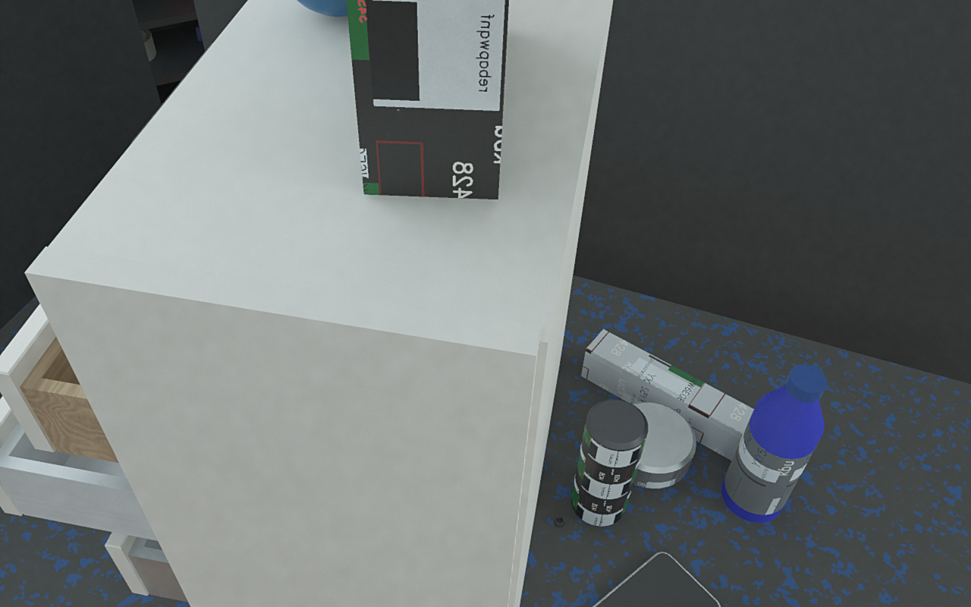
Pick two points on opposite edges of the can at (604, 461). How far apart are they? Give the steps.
Physical size ≈ 5.0 cm
Opposite edges: (579, 455), (636, 470)
Size in the image = √((636 − 579)² + (470 − 455)²) = 59 px
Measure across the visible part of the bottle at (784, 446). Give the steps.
Physical size ≈ 5.7 cm
Opposite edges: (746, 427), (808, 458)
Size in the image = √((808 − 746)² + (458 − 427)²) = 69 px
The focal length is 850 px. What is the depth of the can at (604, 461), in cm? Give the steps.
Distance = focal length × physical size ÷ size in the image = 850 × 5.0 ÷ 59 = 72.0 cm
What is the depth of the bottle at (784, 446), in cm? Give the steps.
Distance = focal length × physical size ÷ size in the image = 850 × 5.7 ÷ 69 = 70.2 cm
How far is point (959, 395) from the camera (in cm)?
92.8
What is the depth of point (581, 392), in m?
0.92
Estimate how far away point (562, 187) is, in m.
0.39
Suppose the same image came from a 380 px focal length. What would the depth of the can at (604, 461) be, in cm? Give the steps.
Distance = focal length × physical size ÷ size in the image = 380 × 5.0 ÷ 59 = 32.2 cm
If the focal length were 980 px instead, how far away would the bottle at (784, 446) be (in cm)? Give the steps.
Distance = focal length × physical size ÷ size in the image = 980 × 5.7 ÷ 69 = 81.0 cm
